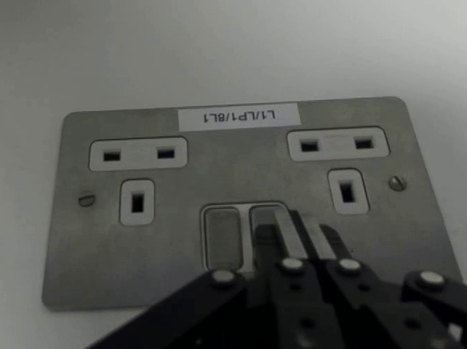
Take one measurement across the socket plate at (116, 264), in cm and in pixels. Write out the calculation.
True span: about 14.7 cm
Opposite edges: (52, 212), (433, 193)
Span in the image = sqrt((433 - 52)^2 + (212 - 193)^2) = 381 px
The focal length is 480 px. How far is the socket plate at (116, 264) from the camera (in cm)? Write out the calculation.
Distance = focal length * true span / span in the image = 480 * 14.7 / 381 = 18.5 cm
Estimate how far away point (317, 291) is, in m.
0.113
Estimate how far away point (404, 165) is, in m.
0.192
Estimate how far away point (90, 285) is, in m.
0.171
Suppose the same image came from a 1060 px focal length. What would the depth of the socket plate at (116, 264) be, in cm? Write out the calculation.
Distance = focal length * true span / span in the image = 1060 * 14.7 / 381 = 40.9 cm
